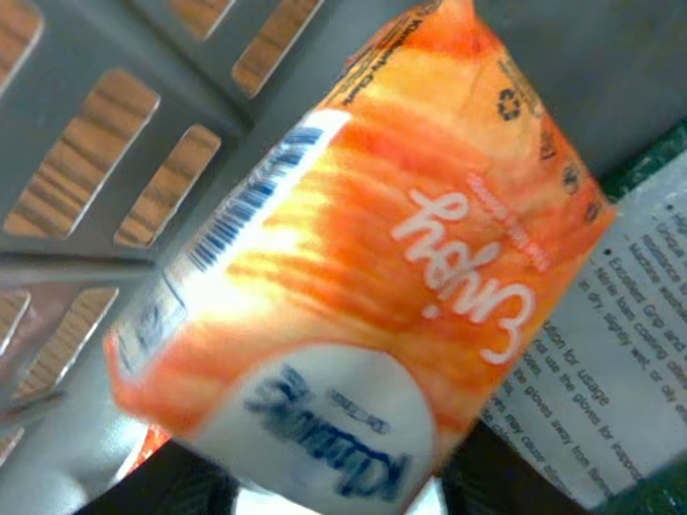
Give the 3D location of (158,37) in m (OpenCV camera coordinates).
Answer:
(-0.024, -0.029, 0.060)

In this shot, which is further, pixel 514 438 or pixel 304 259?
pixel 514 438

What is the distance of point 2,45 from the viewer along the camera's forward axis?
13.9 cm

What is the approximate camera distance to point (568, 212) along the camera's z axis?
0.07 m

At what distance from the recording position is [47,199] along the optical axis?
139 mm

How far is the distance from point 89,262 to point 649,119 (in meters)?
0.12

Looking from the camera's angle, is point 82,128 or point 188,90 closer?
point 188,90

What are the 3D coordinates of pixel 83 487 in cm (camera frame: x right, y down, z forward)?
(-6.4, 5.7, 11.2)

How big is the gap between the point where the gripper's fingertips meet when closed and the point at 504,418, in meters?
0.04

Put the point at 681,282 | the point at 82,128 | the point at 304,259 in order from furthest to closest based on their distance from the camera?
the point at 82,128 > the point at 681,282 > the point at 304,259

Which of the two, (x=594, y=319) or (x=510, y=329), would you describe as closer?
(x=510, y=329)

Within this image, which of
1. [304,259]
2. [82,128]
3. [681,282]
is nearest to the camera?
[304,259]

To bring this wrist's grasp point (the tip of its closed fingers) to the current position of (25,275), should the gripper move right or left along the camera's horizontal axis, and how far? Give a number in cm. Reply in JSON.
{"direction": "left", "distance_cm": 4.3}

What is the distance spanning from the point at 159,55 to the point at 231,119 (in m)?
0.03

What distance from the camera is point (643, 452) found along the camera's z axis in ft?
0.32

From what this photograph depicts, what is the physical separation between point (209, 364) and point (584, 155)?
0.09 m

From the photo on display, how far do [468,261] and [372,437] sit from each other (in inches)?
1.11

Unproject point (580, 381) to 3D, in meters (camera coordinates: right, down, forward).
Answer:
(0.051, 0.027, 0.100)

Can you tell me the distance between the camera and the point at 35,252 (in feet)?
0.22

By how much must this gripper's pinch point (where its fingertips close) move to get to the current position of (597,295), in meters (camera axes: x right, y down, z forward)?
(0.057, -0.026, 0.004)

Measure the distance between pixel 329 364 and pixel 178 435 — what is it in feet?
0.08

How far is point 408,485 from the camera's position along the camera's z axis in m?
0.07

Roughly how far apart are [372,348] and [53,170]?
12.5cm

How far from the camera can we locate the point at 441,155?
62 millimetres

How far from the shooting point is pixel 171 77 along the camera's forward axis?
0.07 m

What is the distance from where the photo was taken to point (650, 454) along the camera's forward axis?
9.9 centimetres

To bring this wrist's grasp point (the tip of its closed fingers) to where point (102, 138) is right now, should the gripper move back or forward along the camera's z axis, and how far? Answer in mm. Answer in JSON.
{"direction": "forward", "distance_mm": 42}
